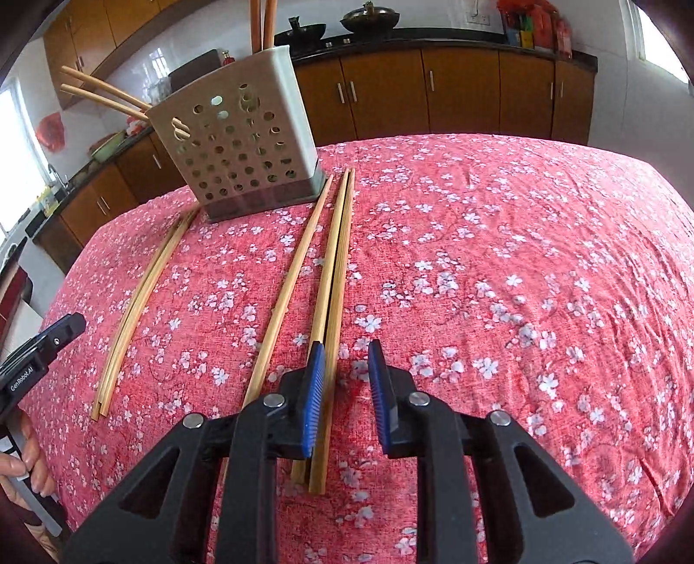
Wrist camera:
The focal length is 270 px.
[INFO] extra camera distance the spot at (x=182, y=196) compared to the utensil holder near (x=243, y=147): 6 in.
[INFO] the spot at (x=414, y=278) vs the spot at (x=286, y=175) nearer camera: The spot at (x=414, y=278).
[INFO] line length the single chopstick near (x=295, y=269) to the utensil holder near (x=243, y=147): 5 in.
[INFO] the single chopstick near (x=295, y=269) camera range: 7 in.
